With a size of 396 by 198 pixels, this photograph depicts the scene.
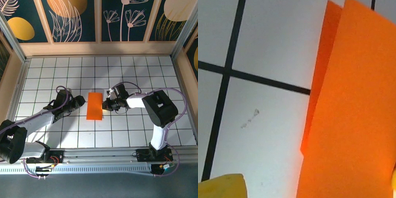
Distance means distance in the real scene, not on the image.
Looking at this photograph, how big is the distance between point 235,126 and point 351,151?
0.271 ft

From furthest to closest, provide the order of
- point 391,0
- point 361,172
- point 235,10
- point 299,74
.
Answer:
point 391,0 > point 361,172 > point 299,74 > point 235,10

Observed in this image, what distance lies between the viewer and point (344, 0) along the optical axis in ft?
0.65

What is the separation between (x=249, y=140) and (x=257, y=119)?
12 millimetres

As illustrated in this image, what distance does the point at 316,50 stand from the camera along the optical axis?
0.18m

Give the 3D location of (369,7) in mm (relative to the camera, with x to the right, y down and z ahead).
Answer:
(55, -69, 213)

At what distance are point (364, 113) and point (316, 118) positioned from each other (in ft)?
0.14

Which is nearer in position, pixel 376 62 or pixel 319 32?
pixel 319 32

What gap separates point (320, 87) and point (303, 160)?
0.154 ft

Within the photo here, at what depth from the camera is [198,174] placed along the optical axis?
0.479ft

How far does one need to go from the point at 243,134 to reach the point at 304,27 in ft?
0.24

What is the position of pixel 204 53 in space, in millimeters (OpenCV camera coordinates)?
(-45, -23, 147)

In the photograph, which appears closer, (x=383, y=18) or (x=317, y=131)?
(x=317, y=131)

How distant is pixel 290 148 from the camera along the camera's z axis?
0.573ft

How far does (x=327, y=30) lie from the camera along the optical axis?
0.19m

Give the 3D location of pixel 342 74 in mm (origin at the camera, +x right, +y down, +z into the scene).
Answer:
(30, -16, 191)

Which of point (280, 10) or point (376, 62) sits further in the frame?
point (376, 62)

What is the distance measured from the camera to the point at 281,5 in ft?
0.56

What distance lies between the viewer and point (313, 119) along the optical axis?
0.596ft

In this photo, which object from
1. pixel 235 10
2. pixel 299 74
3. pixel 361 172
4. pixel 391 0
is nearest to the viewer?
pixel 235 10

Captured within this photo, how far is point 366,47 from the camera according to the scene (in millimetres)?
200

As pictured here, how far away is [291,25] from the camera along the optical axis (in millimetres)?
175

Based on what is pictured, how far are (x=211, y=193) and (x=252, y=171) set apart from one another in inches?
3.19
